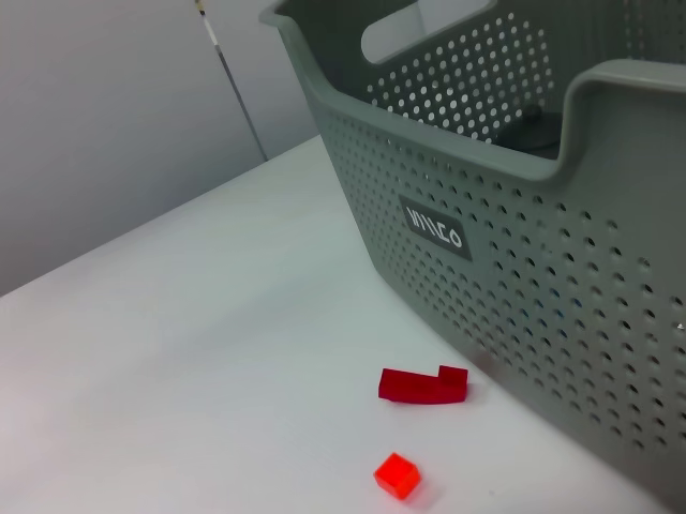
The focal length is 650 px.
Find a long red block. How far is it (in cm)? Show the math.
Location: (422, 386)
Edges: (379, 384), (467, 384)
Apparent size = 467 − 379 = 88 px
True size ≈ 4.8 cm
Distance = focal length × true size ÷ apparent size = 650 × 4.8 ÷ 88 = 35.5 cm
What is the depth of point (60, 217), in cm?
78.3
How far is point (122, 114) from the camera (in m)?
0.762
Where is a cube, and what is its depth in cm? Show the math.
Location: (398, 475)
Edges: (384, 462), (413, 490)
Apparent size = √((413 − 384)² + (490 − 462)²) = 40 px
True size ≈ 1.9 cm
Distance = focal length × true size ÷ apparent size = 650 × 1.9 ÷ 40 = 30.9 cm
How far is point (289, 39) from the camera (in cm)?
33.5
